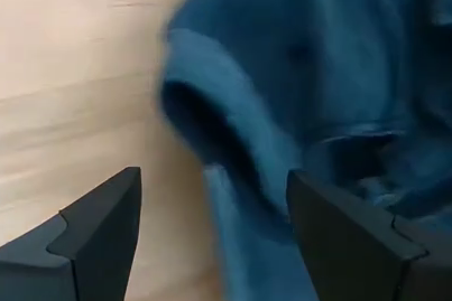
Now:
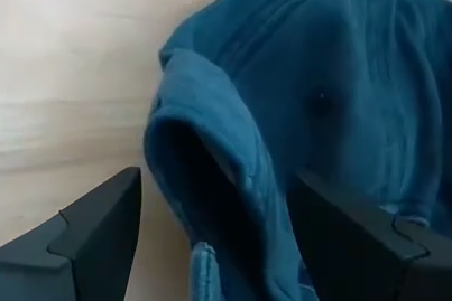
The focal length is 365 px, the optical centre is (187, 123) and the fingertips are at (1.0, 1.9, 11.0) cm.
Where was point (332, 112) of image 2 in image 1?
[312, 56]
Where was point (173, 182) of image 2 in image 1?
[180, 127]
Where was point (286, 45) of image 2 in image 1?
[268, 6]
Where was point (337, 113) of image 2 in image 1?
[316, 56]
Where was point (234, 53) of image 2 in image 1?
[226, 19]
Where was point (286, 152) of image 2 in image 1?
[279, 94]
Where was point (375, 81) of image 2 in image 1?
[343, 24]
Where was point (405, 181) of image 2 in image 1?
[381, 105]
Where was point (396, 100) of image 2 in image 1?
[362, 38]
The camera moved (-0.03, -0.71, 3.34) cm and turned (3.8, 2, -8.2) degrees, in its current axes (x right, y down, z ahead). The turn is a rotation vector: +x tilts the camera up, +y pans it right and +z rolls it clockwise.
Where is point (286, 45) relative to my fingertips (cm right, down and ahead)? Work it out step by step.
Match in image 1: (268, 6)
Lens distortion: small
Without the rotation = (268, 6) rotated by (-3.8, -2, 8.2) degrees = (267, 44)
Parallax in x = 267 − 286 = -19 px
Pixels from centre = 267 − 187 = 80 px
Depth = (focal length × move right − pixels from centre × move ahead) ÷ parallax = (365 × (-0.03) − 80 × 3.34) ÷ (-19) = (-10.95 − 267.2) ÷ (-19) = -278.15 ÷ (-19) = 14.6 cm
Right of the camera = (x − centre x) × depth ÷ focal length = (286 − 187) × 14.6 ÷ 365 = 4.0 cm
Down from the camera = (y − centre y) × depth ÷ focal length = (45 − 123) × 14.6 ÷ 365 = -3.1 cm
Offset = (right, down, depth) − fingertips = (4.0, -3.1, 14.6) − (1.0, 1.9, 11.0) = (3.0, -5.0, 3.6) cm
Between the fingers? no
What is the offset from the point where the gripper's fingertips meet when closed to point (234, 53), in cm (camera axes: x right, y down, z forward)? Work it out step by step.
Match in image 1: (226, 19)
Lens distortion: small
Without the rotation = (226, 19) rotated by (-3.8, -2, 8.2) degrees = (225, 51)
Parallax in x = 225 − 234 = -9 px, too small to triangulate
Estimated depth ≈ 15.0 cm
Right of the camera = (x − centre x) × depth ÷ focal length = (234 − 187) × 15.0 ÷ 365 = 1.9 cm
Down from the camera = (y − centre y) × depth ÷ focal length = (53 − 123) × 15.0 ÷ 365 = -2.9 cm
Offset = (right, down, depth) − fingertips = (1.9, -2.9, 15.0) − (1.0, 1.9, 11.0) = (0.9, -4.8, 4.0) cm
Between the fingers? no
